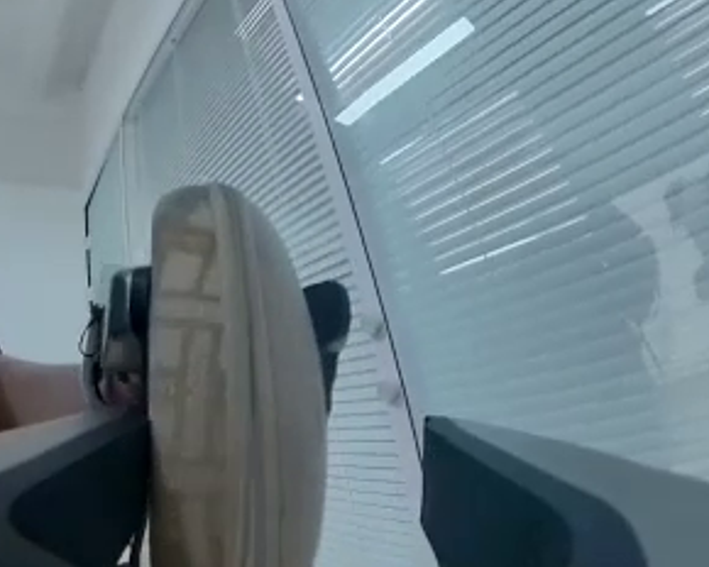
> Depth estimate for the spot at (578, 150), please.
a. 9.4 inches
b. 15.5 inches
c. 25.6 inches
b. 15.5 inches
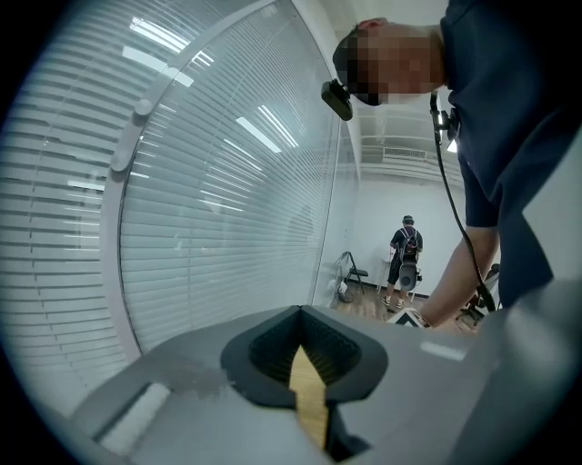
> Depth estimate for the spot at (270, 123), please.
a. 16.2 inches
b. 23.1 inches
c. 11.4 inches
d. 8.0 inches
a. 16.2 inches
